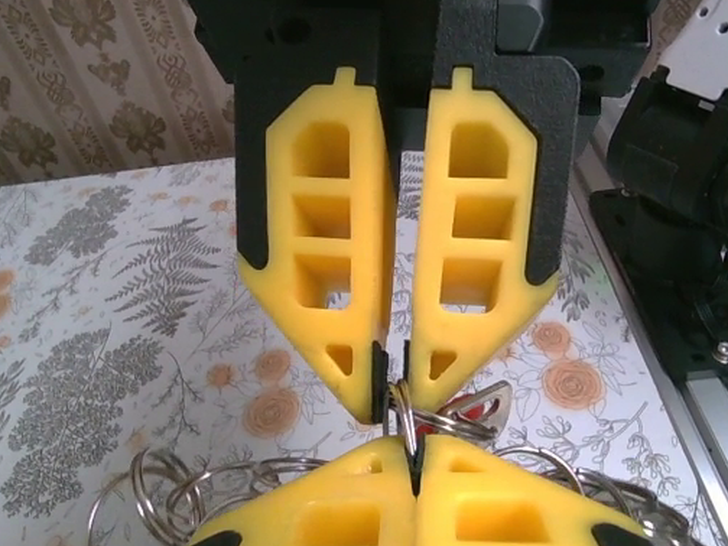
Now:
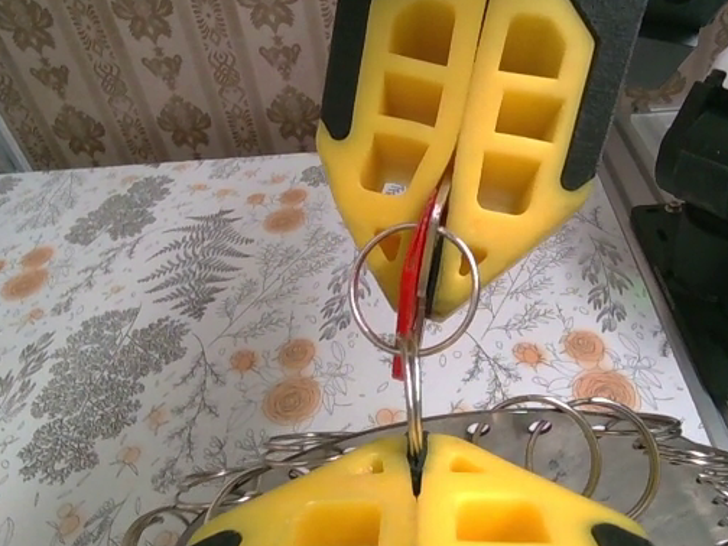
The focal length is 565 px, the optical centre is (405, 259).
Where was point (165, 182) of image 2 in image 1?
[124, 192]
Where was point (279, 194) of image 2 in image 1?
hidden
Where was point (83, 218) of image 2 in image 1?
[41, 237]
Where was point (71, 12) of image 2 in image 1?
[7, 21]
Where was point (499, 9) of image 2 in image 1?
[438, 120]
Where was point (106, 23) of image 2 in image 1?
[45, 31]
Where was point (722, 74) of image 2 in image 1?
[666, 70]
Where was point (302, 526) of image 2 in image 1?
on the gripper
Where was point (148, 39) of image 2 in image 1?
[92, 45]
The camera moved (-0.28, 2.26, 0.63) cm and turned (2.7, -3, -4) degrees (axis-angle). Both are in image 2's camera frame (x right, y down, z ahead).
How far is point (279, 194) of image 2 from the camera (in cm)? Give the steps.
Same point in image 1: hidden, so can't triangulate
Depth by eye ≈ 58.1 cm
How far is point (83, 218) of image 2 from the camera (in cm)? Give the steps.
Same point in image 1: (41, 237)
Lens distortion: small
With the camera's turn undone = (41, 237) rotated by (-2.7, 3, 4) degrees = (83, 240)
Parallax in y = 240 − 218 = 22 px
Pixels from centre = 240 − 259 = -19 px
Depth = (focal length × move down − pixels from centre × move ahead) / parallax = (565 × 2.26 − (-19) × 0.63) / 22 = (1276.9 − (-11.97)) / 22 = 1288.87 / 22 = 58.6 cm
